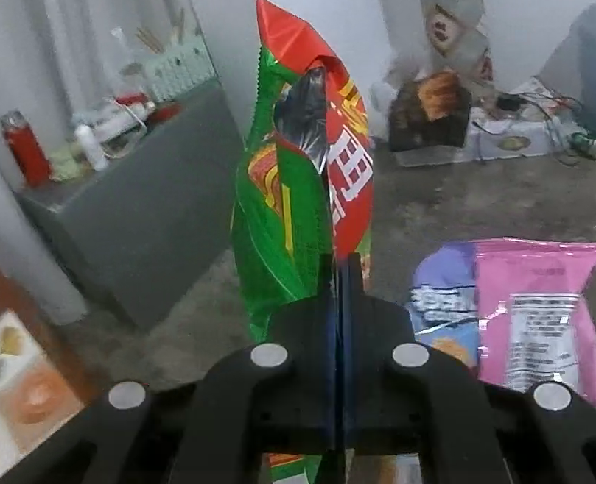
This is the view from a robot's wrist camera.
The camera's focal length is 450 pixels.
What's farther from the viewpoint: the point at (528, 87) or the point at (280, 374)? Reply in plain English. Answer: The point at (528, 87), it's more distant.
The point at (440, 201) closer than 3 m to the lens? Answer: yes
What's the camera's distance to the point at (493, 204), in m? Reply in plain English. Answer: Its depth is about 1.060 m.
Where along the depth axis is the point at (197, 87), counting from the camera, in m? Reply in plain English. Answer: That's 1.132 m.
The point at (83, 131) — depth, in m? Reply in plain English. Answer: The depth is 0.896 m.
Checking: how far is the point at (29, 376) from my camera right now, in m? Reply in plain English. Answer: About 0.382 m from the camera.
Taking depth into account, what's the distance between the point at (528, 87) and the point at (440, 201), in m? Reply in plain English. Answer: Approximately 0.487 m.
